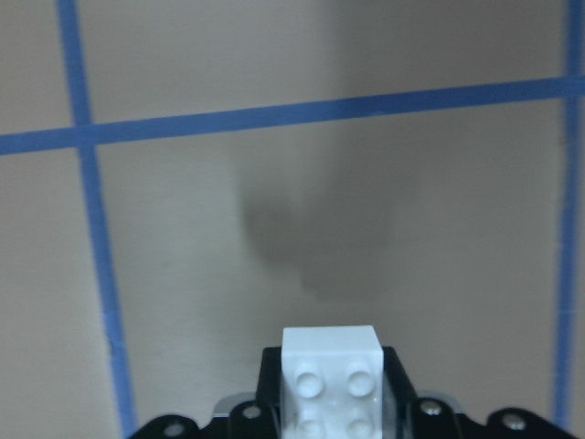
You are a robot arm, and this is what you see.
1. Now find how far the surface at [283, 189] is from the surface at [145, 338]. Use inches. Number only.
4.3
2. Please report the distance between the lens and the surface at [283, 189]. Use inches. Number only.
8.5
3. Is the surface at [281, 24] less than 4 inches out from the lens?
No.
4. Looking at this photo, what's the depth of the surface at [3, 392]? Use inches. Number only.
9.2
